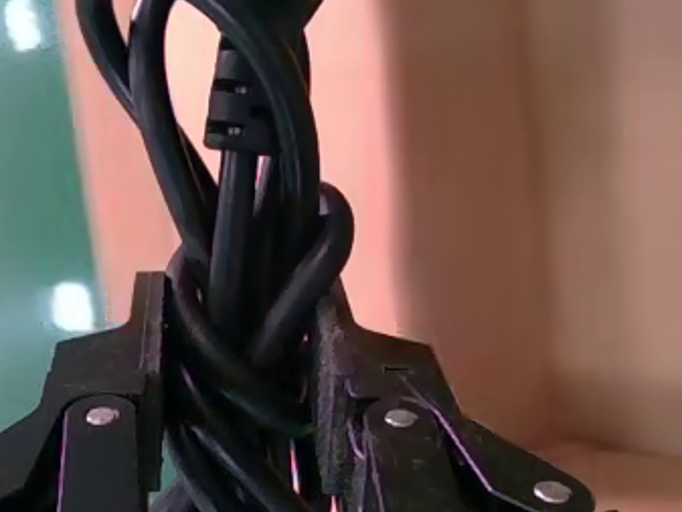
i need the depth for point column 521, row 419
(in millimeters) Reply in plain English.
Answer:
In camera coordinates, point column 521, row 419 has a depth of 267 millimeters.
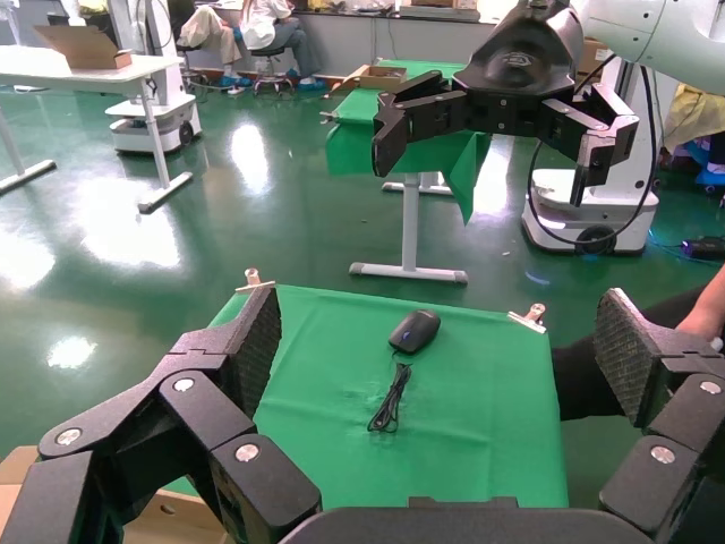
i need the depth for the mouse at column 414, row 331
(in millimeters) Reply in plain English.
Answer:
In camera coordinates, the mouse at column 414, row 331 has a depth of 812 millimeters.
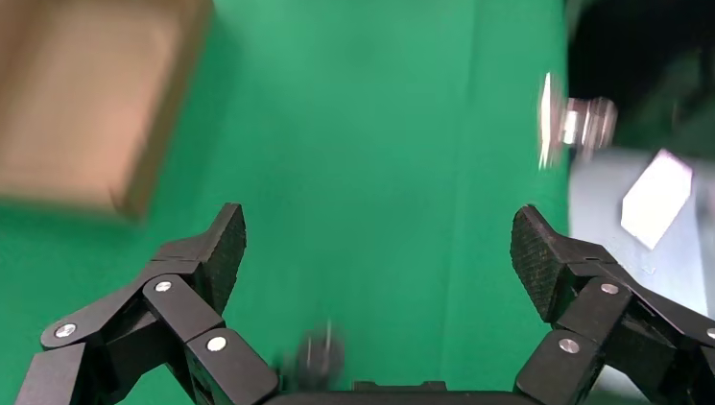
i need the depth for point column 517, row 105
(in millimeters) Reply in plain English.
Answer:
In camera coordinates, point column 517, row 105 has a depth of 404 millimeters.
